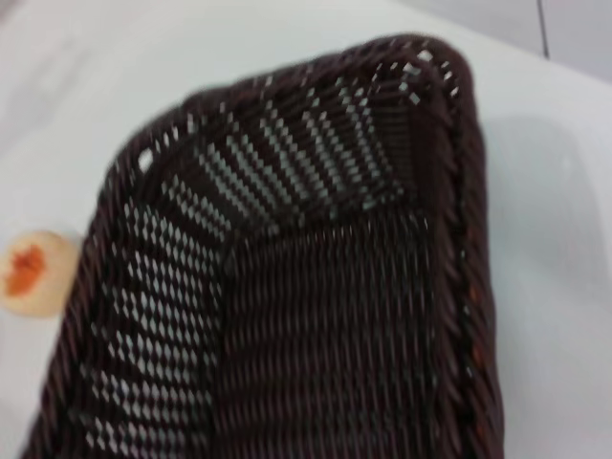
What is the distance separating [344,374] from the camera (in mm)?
283

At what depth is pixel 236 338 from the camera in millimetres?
317

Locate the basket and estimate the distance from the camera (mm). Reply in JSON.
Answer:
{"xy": [316, 316], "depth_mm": 303}

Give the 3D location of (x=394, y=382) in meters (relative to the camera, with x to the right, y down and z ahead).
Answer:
(0.039, 0.071, 0.273)

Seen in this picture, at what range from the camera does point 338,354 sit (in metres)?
0.289

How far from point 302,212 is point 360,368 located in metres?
0.098

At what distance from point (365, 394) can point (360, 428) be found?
0.016m

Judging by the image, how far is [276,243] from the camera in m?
0.336

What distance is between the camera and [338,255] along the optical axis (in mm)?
316

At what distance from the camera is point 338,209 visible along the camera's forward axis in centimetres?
32.7

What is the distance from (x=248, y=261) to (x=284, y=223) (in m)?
0.031

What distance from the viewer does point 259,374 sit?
301 mm

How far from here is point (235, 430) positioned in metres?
0.293

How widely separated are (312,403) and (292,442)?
0.79 inches

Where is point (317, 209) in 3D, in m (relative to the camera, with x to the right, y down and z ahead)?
(0.003, -0.012, 0.331)
